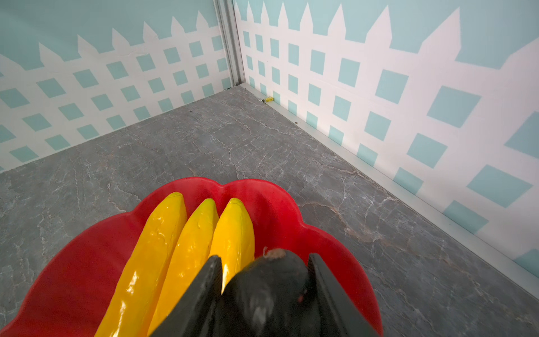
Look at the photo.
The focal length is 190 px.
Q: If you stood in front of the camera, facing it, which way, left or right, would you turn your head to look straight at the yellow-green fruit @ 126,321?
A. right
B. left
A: A
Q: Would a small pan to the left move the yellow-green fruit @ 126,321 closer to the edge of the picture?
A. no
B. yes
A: A
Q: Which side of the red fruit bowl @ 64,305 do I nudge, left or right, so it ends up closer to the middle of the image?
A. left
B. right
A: A
